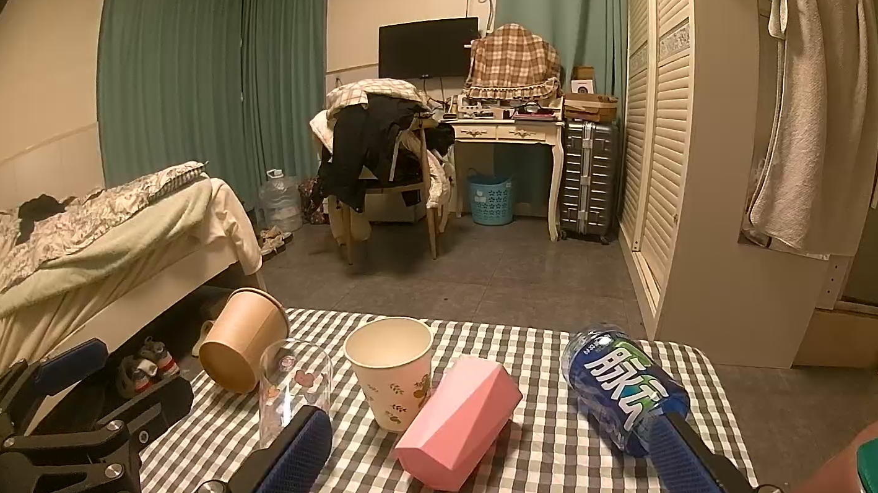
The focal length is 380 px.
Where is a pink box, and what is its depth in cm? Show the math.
Location: (459, 422)
Edge pixels: (428, 400), (491, 444)
Span in pixels = √((491 - 428)² + (444 - 400)²) = 77 px
True span ≈ 5.6 cm
Distance from the camera = focal length · true span / span in pixels = 380 · 5.6 / 77 = 27.6 cm
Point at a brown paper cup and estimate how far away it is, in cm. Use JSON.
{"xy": [387, 353], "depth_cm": 31.7}
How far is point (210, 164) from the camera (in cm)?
248.3
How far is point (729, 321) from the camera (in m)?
1.078
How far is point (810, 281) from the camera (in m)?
0.944
